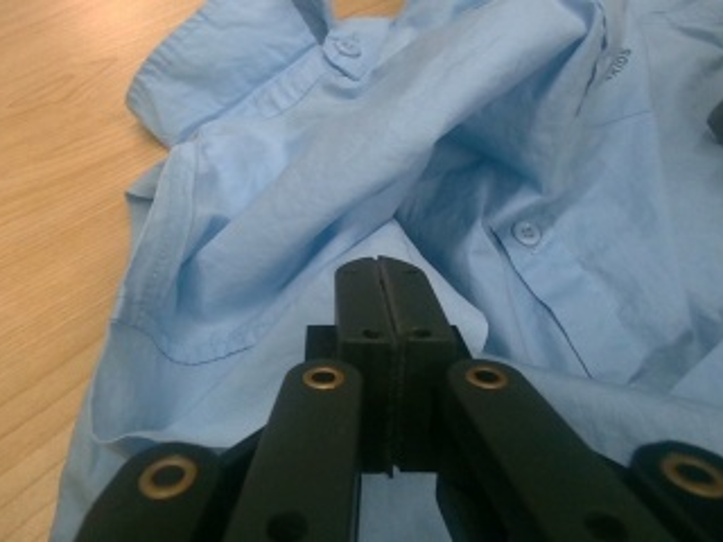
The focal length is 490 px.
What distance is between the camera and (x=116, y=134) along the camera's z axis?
0.23m

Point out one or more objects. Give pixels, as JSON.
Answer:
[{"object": "cloth", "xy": [480, 136]}]

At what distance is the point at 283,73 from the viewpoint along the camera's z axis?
230mm

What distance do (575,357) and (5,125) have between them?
278 millimetres

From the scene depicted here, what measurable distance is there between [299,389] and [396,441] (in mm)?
21

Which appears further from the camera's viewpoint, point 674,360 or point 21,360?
point 674,360

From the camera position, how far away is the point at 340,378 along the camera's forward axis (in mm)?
73

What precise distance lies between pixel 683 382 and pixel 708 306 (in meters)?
0.04

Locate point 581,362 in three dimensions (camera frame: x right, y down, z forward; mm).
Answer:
(79, 33, 182)

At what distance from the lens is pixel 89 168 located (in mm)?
217

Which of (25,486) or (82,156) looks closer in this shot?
(25,486)

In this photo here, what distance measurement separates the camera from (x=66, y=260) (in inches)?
7.40

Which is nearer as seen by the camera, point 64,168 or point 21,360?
point 21,360

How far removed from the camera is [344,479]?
54 mm

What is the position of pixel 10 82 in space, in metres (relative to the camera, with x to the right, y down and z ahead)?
(-0.188, -0.101, 0.247)

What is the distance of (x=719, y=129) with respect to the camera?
0.25 m

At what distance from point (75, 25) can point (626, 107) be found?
309mm

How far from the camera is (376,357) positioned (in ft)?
0.26
